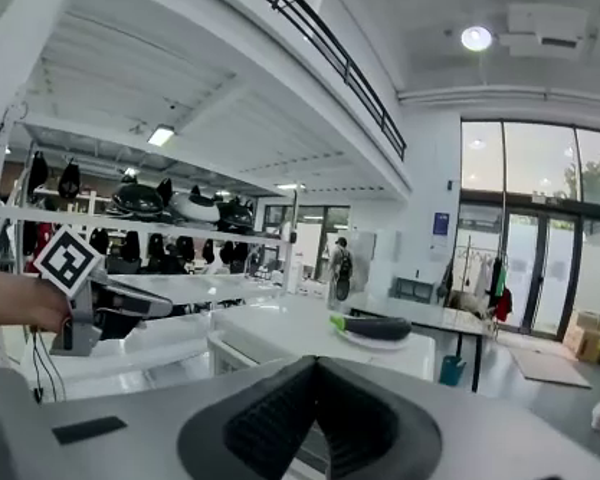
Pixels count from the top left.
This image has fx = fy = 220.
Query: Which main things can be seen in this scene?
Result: The scene shows a dark gripper, an eggplant on a white plate, white tables, an arm with a black-and-white marker, shelves, a standing person, glass doors and cardboard boxes.
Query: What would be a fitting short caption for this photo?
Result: Gripper facing a workshop table
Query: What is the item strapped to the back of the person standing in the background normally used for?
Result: A backpack is used for carrying belongings on one's back.
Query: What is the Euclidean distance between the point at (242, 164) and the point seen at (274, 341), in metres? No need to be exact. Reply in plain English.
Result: About 4.3 m, straight-line.
